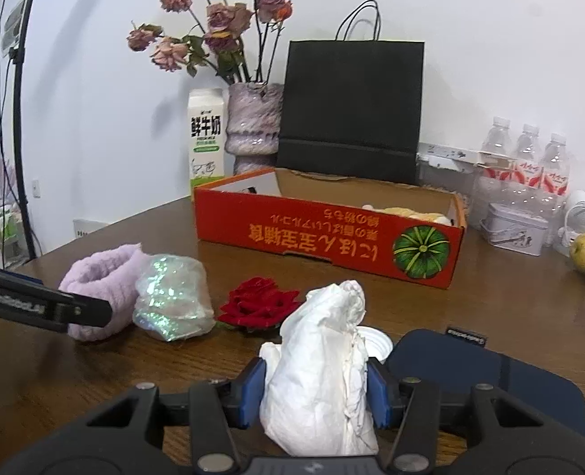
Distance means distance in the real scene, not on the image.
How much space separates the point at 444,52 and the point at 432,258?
0.484 meters

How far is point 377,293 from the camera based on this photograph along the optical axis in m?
0.314

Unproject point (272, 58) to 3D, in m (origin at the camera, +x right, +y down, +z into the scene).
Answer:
(-0.050, -0.406, 0.675)

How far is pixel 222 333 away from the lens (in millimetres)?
247

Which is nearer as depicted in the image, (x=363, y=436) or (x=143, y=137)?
(x=363, y=436)

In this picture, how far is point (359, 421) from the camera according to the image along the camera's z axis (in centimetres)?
10.8

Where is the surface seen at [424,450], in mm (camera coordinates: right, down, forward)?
(26, 42, 53)

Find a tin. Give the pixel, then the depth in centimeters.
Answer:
(513, 228), 46.2 centimeters

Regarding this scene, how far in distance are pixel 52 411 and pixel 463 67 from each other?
2.525 feet

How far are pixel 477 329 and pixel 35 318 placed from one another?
0.329 m

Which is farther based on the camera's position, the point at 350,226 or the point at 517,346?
the point at 350,226

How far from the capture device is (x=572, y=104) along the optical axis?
45.2 cm

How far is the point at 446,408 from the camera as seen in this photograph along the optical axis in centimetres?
7.9

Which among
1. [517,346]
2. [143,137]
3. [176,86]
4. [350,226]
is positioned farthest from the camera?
[143,137]

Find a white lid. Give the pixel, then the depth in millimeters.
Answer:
(376, 340), 214 millimeters

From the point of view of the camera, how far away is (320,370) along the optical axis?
11.6 centimetres

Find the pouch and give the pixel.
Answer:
(103, 277)

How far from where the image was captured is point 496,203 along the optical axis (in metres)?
0.530

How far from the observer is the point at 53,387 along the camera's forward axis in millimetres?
172

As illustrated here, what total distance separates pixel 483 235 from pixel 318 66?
1.388ft
